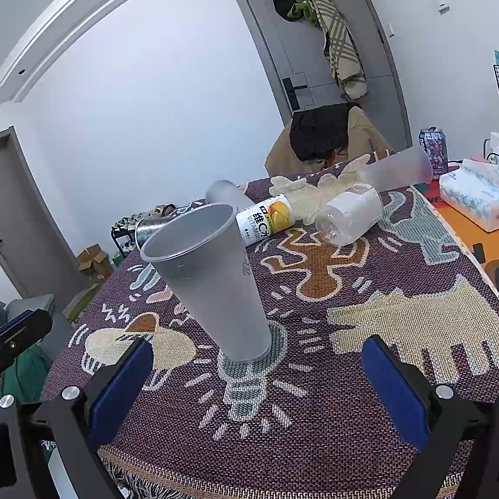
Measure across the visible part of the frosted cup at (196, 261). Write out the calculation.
Actual span ≈ 13.6 cm
Edge pixels: (184, 214), (220, 349)
Apparent span = √((220 - 184)² + (349 - 214)²) = 140 px
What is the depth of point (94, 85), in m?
1.53
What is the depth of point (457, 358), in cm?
17.4
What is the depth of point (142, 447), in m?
0.20
